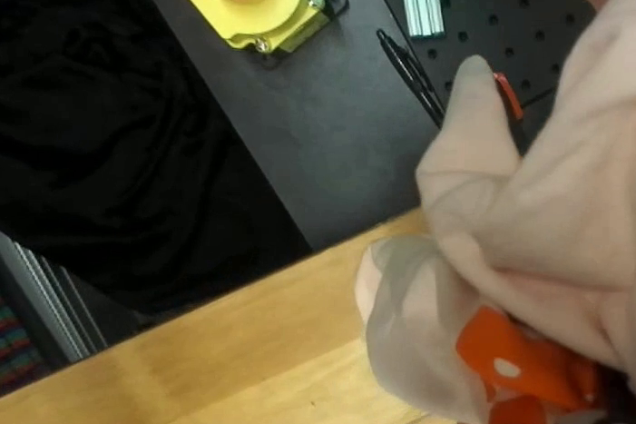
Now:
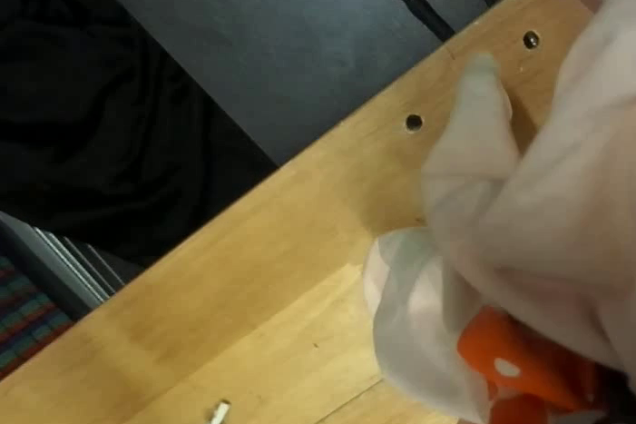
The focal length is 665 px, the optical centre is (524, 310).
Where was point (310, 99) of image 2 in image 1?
[351, 198]
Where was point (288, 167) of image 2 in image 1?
[327, 253]
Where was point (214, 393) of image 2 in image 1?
out of view
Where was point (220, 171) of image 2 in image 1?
[213, 223]
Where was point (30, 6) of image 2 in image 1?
[73, 46]
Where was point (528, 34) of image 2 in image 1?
hidden
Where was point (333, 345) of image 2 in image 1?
[328, 406]
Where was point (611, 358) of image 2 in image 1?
moved
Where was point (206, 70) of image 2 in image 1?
[269, 159]
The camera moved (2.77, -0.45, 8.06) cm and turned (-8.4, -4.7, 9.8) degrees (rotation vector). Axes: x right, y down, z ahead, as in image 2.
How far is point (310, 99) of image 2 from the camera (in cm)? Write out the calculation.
Match in image 1: (351, 198)
Lens distortion: small
With the camera's turn undone = (351, 198) rotated by (8.4, 4.7, -9.8) degrees = (378, 126)
Shift in x = 378 - 310 = 68 px
Pixels from centre = 378 - 524 = -146 px
Depth = (focal length * move right - pixels from centre * move ahead) / shift = (665 * 2.77 - (-146) * 8.06) / 68 = (1842.05 - (-1176.76)) / 68 = 3018.81 / 68 = 44.4 cm
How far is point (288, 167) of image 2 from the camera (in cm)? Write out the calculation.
Match in image 1: (327, 253)
Lens distortion: small
With the camera's turn undone = (327, 253) rotated by (8.4, 4.7, -9.8) degrees = (367, 186)
Shift in x = 367 - 288 = 79 px
Pixels from centre = 367 - 524 = -157 px
Depth = (focal length * move right - pixels from centre * move ahead) / shift = (665 * 2.77 - (-157) * 8.06) / 79 = (1842.05 - (-1265.42)) / 79 = 3107.47 / 79 = 39.3 cm
